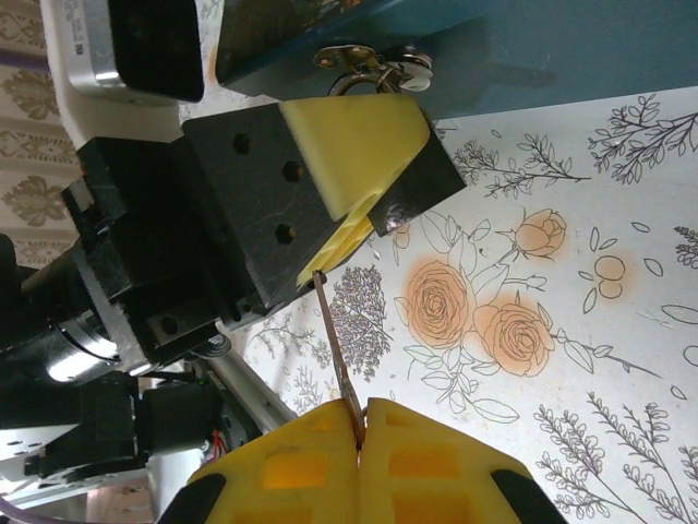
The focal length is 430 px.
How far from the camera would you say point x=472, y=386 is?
17.4 cm.

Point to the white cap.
No white cap in view, so I can't say.

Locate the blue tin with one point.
x=524, y=55

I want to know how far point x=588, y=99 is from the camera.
13.7 cm.

